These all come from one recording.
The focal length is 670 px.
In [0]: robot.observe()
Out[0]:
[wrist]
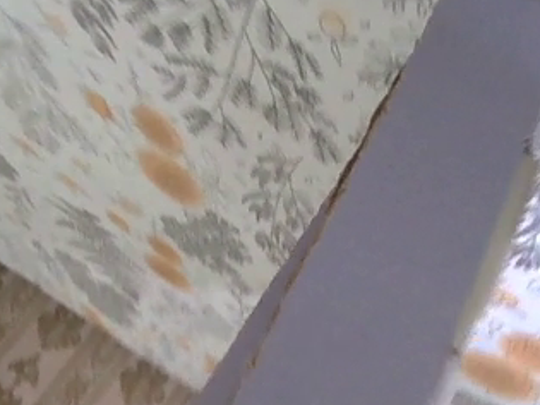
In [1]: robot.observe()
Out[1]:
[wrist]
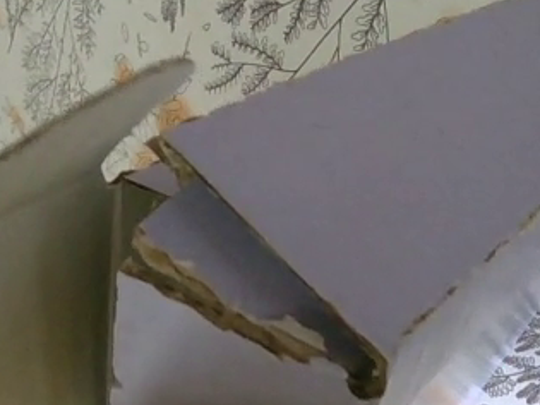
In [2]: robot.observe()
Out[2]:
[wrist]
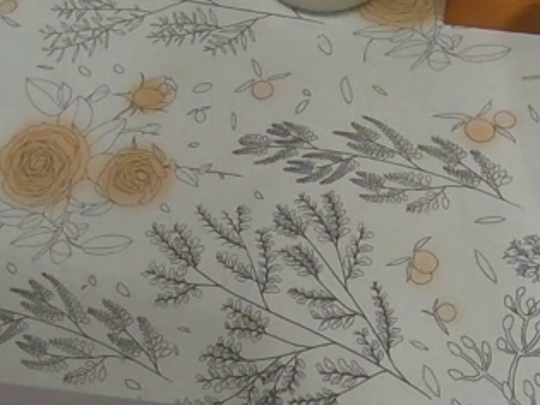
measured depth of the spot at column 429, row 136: 11 in
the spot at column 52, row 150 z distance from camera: 11 in
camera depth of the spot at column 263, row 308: 10 in
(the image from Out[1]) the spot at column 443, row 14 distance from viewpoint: 7 in
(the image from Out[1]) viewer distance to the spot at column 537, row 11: 5 in
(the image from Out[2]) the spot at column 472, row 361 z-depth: 9 in
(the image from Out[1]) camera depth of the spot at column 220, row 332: 3 in
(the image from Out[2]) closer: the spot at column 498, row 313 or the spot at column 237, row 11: the spot at column 498, row 313
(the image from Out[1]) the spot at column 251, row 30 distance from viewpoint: 10 in
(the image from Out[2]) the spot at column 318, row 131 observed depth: 11 in
